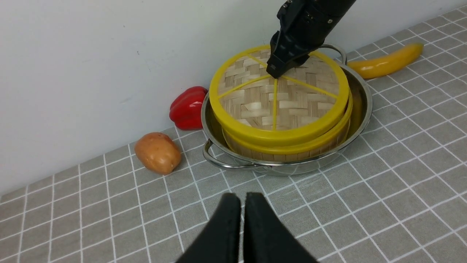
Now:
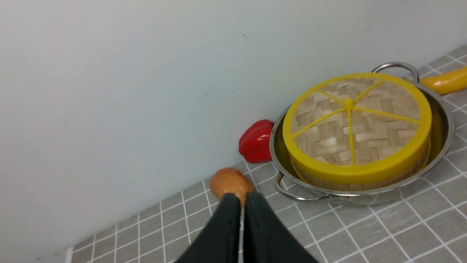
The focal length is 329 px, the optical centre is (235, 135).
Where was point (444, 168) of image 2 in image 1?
[359, 145]
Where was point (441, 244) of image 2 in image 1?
[349, 212]
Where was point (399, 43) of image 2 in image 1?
hidden
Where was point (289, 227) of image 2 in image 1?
[215, 193]
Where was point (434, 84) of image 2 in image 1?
[360, 68]
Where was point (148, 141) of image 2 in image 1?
[67, 97]
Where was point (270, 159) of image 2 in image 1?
[201, 127]
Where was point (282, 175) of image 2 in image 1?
[211, 143]
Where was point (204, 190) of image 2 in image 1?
[129, 155]
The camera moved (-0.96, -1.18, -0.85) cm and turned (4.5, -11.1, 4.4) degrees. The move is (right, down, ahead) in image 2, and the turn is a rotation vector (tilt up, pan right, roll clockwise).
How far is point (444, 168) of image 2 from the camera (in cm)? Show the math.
In image 1: (359, 145)
Lens distortion: small
Corrected for the turn = (359, 145) rotated by (-4.5, 11.1, -4.4) degrees = (441, 160)
Disparity in y = 160 - 168 = -8 px, too small to triangulate
Depth ≈ 50.6 cm
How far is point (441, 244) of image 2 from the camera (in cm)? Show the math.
In image 1: (349, 212)
Lens distortion: small
Corrected for the turn = (349, 212) rotated by (-4.5, 11.1, -4.4) degrees = (438, 236)
Disparity in y = 236 - 244 = -8 px, too small to triangulate
Depth ≈ 42.4 cm
